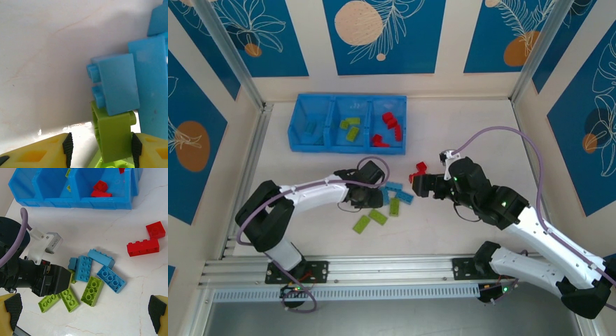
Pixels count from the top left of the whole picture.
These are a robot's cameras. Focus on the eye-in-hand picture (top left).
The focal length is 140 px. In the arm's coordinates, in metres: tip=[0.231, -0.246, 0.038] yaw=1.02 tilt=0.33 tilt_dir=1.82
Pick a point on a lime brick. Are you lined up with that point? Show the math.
Lime brick: at (111, 136)
Going straight down, the gripper lands at: (101, 140)
Error right in the image ≈ 0.005 m
Error up in the image ≈ 0.008 m
Image right, in the arm's axes = (cos(yaw), sin(yaw)) = (cos(1.02), sin(1.02)) = (0.523, 0.852)
Image up, in the arm's axes = (-sin(yaw), cos(yaw)) = (-0.852, 0.523)
Move = error right × image right + error up × image up = 0.005 × (0.523, 0.852) + 0.008 × (-0.852, 0.523) = (-0.004, 0.008) m
Target = tip + move = (0.231, -0.246) + (-0.004, 0.008) = (0.227, -0.238) m
Distance to move = √((-0.004)² + 0.008²) = 0.009 m
Lined up (within 0.02 m)? 0.009 < 0.02, so yes
